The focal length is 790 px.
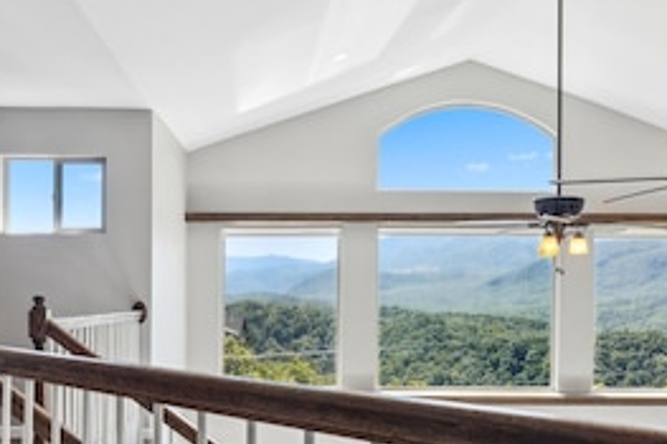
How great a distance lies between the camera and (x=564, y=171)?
828cm

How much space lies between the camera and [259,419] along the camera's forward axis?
1196 millimetres

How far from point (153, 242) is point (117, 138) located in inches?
31.7

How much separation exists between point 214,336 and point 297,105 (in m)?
2.38

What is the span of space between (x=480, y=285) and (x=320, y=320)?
1680mm

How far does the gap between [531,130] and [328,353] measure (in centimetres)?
305

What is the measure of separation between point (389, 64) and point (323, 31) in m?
1.91

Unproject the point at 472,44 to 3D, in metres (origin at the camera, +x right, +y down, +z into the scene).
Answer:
(1.26, -1.60, 7.56)

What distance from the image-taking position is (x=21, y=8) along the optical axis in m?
3.83

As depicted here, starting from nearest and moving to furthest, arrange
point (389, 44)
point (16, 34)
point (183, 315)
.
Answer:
point (16, 34)
point (389, 44)
point (183, 315)

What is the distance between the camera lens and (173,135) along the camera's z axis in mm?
6975

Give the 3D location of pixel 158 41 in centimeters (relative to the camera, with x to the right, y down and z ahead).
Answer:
(-99, -99, 449)

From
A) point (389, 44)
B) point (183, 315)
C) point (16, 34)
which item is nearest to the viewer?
point (16, 34)

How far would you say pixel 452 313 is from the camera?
8114mm

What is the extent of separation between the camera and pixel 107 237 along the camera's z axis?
19.1 feet

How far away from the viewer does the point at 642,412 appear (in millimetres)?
7822

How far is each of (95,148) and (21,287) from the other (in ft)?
3.88

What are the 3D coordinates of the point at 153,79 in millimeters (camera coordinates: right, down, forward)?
(-1181, -907, 5212)

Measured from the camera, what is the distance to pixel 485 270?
824cm

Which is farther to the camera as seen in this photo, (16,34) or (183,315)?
(183,315)

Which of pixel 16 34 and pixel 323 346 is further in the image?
pixel 323 346

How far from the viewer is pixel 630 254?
27.2 ft

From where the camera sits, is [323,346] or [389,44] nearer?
[389,44]
